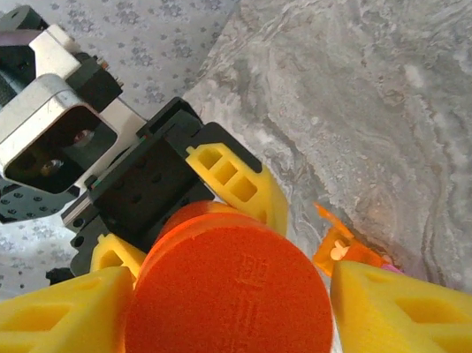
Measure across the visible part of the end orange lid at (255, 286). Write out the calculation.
Physical span ~ 4.4 cm
Endpoints: (136, 286), (323, 286)
Span in pixels = 323 - 136 = 187 px
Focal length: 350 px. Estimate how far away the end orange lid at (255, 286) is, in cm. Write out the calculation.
Distance = focal length * physical span / span in pixels = 350 * 4.4 / 187 = 8.2 cm
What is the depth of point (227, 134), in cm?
17.5
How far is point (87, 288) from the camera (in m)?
0.077
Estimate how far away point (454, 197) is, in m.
0.261
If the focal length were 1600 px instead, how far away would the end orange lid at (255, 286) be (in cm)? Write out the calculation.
Distance = focal length * physical span / span in pixels = 1600 * 4.4 / 187 = 37.6 cm
